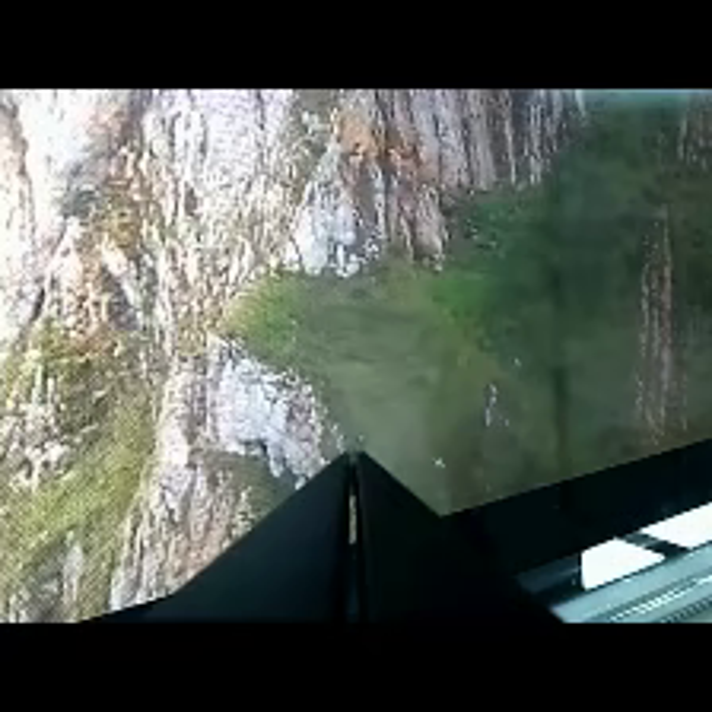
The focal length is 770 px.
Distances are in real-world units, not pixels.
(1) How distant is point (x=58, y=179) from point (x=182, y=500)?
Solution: about 12.0 centimetres
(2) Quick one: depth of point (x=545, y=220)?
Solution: about 35.8 centimetres
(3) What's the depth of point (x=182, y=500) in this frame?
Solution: about 28.2 centimetres
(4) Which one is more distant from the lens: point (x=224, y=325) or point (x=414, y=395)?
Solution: point (x=414, y=395)
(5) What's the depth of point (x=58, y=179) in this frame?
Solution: about 25.2 centimetres
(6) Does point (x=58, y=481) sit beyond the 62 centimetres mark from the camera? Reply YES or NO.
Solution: NO
